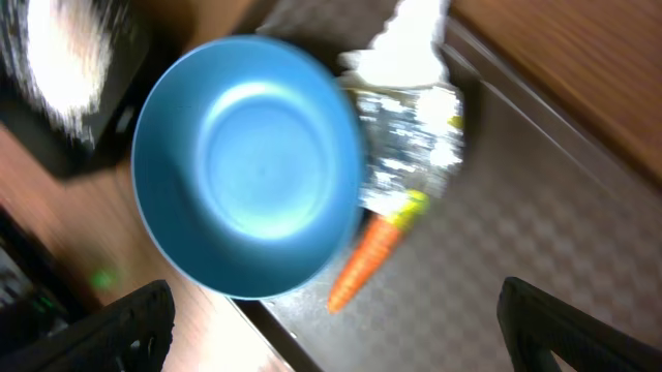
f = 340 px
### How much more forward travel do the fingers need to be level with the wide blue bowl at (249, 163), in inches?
8.3 inches in the pointing direction.

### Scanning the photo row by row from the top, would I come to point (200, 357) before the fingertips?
No.

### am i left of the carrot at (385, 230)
yes

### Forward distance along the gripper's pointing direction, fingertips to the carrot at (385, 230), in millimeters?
Around 144 millimeters to go.

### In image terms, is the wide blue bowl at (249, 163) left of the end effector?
yes

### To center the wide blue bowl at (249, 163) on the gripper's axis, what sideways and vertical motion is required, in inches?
Shift 2.8 inches left and 1.5 inches down.

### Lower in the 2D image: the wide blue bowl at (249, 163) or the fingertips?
The fingertips are lower in the 2D image.

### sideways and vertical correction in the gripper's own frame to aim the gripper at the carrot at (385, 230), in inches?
The gripper should go 1.7 inches right and 2.6 inches down.

